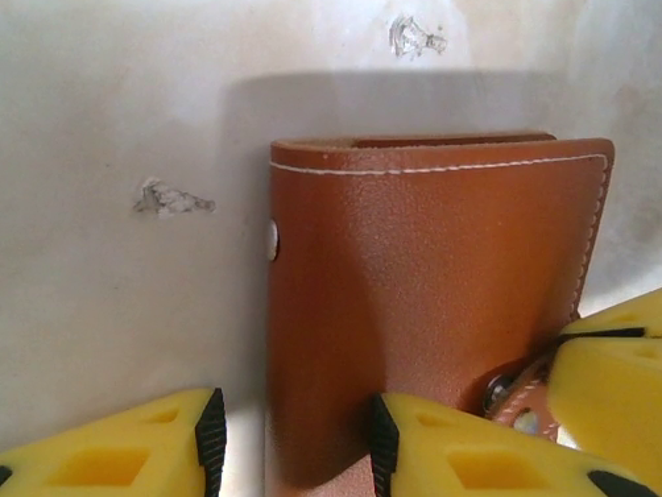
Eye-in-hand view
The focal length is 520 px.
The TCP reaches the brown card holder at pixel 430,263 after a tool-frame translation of 2.2 centimeters right, 2.9 centimeters up and 0.6 centimeters forward.
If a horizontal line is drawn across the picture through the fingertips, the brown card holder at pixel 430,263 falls above it.
